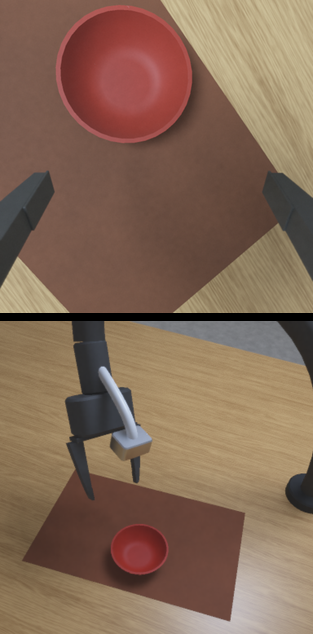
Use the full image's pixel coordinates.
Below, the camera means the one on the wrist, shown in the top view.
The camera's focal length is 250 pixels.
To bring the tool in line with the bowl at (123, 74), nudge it left.
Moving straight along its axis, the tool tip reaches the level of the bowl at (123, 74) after 5.2 inches.
